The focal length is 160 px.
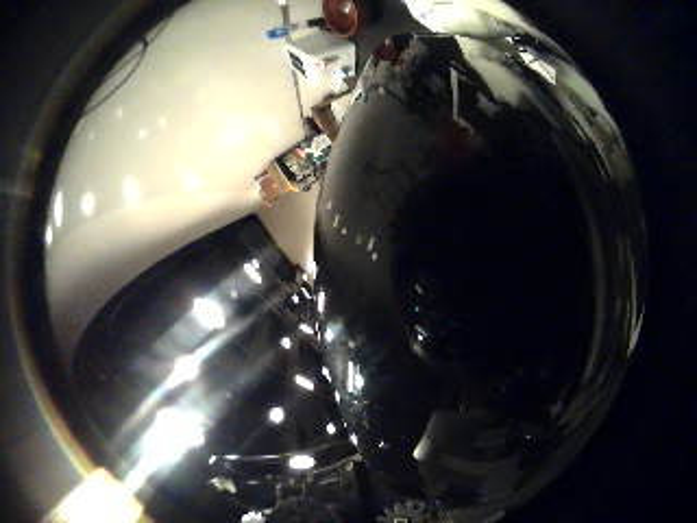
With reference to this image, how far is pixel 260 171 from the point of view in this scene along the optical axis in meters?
1.97

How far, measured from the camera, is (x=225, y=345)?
240.6cm

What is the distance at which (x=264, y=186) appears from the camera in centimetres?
209.3

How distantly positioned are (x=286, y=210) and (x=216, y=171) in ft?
13.19

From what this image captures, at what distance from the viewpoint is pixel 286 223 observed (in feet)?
17.64

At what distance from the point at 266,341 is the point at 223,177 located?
3.38 meters

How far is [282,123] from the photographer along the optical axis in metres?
1.17

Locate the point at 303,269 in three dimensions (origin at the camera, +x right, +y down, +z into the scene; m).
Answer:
(-1.635, 0.473, 6.193)

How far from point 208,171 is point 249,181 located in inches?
40.28

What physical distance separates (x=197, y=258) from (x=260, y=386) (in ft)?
9.87

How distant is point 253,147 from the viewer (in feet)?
4.26

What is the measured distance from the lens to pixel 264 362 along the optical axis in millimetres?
2875

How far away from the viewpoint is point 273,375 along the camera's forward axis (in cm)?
282.6

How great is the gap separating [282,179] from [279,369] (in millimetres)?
3780

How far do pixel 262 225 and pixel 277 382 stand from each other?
4843 millimetres

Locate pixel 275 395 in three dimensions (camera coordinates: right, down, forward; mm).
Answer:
(-1447, 2833, 2536)

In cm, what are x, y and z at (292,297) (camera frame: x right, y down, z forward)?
(-171.6, 130.6, 505.9)

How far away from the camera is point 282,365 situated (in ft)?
10.48
